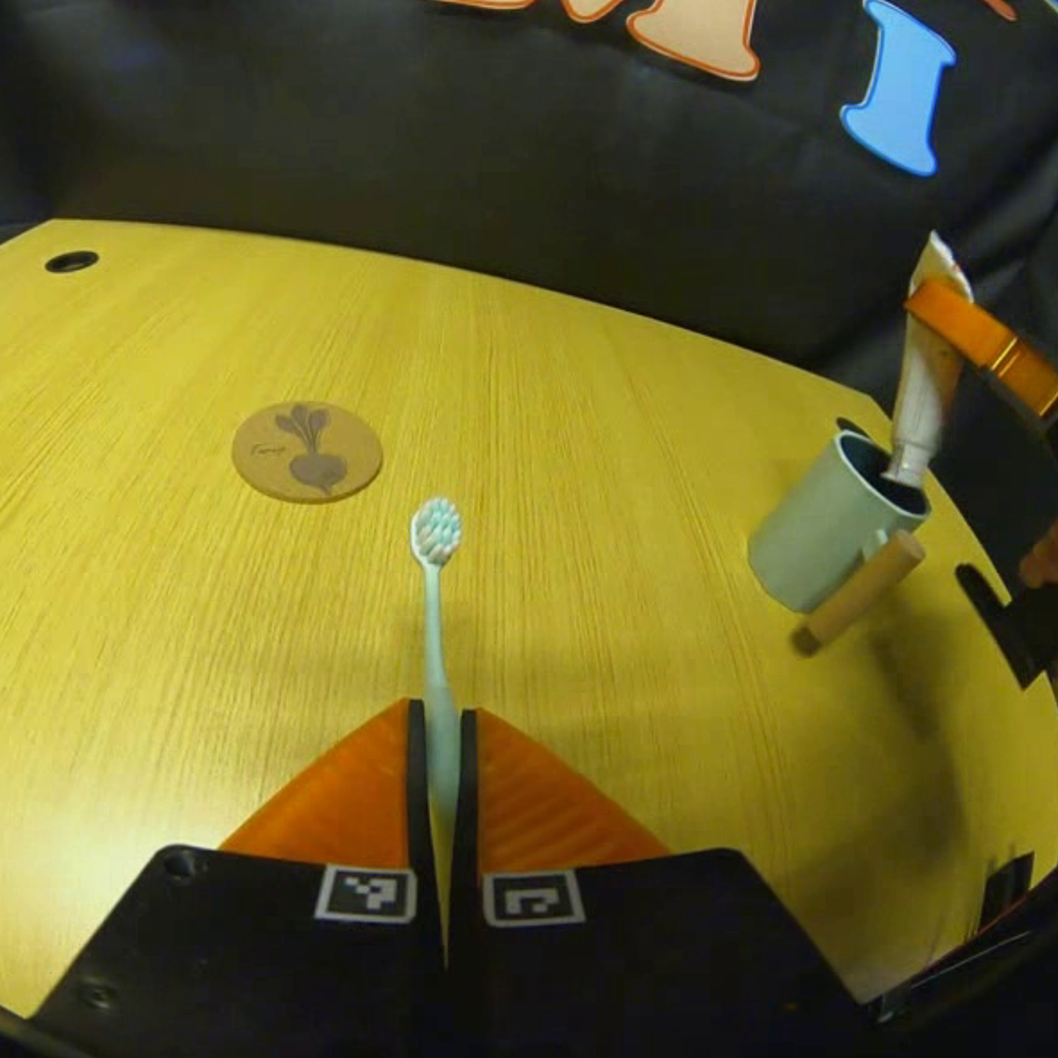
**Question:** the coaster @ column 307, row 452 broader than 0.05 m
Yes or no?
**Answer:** yes

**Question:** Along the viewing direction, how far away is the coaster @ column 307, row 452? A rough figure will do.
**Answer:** approximately 31 cm

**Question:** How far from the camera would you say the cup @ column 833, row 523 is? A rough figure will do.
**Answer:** approximately 26 cm

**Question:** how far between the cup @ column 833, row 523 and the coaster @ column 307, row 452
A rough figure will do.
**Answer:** approximately 29 cm

